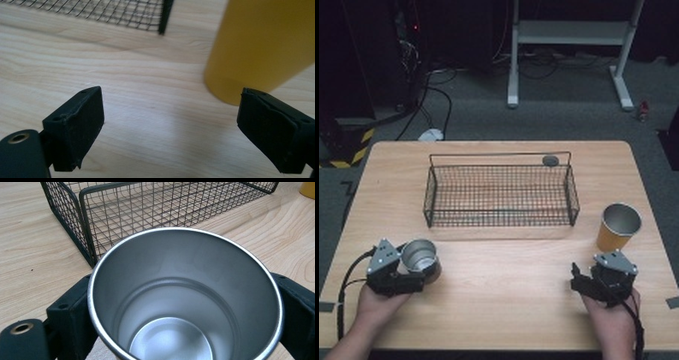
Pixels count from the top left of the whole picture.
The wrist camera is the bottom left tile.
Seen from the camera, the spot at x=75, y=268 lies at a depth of 196 mm.
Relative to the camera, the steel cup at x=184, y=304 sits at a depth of 132 mm.
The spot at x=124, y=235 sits 240 mm from the camera.
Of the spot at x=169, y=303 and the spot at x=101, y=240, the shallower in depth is the spot at x=169, y=303.
